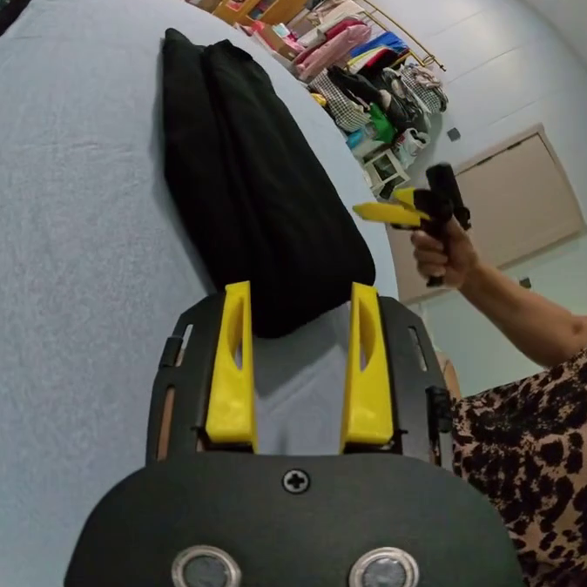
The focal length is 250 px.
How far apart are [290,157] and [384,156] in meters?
1.735

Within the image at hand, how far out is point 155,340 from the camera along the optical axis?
146 mm

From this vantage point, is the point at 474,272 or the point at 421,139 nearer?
the point at 474,272

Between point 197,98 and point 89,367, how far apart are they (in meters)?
0.247

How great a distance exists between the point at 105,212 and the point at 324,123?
620 millimetres

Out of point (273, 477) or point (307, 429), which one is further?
point (307, 429)

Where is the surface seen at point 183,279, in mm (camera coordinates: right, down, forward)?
(-83, -11, 174)

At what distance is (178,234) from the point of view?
18.2 centimetres

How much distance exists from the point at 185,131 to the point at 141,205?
0.080 m

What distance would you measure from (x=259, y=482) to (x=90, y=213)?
18.8 centimetres

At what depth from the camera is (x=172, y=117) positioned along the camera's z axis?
18.0 centimetres

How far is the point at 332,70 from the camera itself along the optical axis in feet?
3.523

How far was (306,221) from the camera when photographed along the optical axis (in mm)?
207

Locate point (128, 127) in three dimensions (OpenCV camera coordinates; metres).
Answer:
(-0.157, -0.155, 0.168)

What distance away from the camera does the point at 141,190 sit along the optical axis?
0.167m

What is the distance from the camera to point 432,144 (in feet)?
5.099

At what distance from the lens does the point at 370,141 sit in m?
1.446

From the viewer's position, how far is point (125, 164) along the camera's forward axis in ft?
0.525

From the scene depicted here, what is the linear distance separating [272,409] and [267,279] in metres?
0.108

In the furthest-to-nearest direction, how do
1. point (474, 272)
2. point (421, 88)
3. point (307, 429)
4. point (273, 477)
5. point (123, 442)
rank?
point (421, 88)
point (474, 272)
point (307, 429)
point (123, 442)
point (273, 477)

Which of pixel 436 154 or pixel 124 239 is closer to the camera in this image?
pixel 124 239

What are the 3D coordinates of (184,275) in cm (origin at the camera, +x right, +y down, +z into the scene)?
(-8.3, -1.3, 17.5)

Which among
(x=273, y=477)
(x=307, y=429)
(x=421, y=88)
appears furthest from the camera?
(x=421, y=88)
